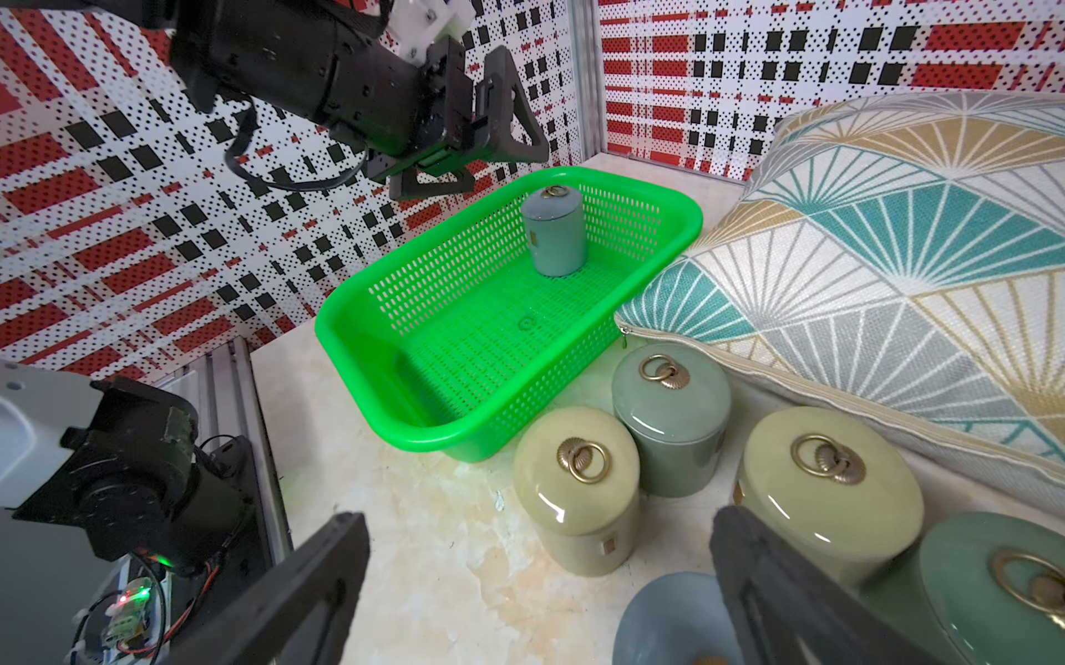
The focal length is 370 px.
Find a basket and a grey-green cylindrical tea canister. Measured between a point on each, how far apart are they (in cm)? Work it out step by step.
Basket: at (456, 338), depth ~ 45.9 cm
Grey-green cylindrical tea canister: at (552, 213), depth ~ 45.2 cm
Difference in the image plane ~ 18.4 cm
Depth difference = 45.9 - 45.2 = 0.7 cm
Distance = sqrt(difference in the image plane**2 + depth difference**2) = sqrt(18.4**2 + 0.7**2) = 18.4 cm
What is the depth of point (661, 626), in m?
0.172
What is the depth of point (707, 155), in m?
0.662
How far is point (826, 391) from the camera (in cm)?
23.9
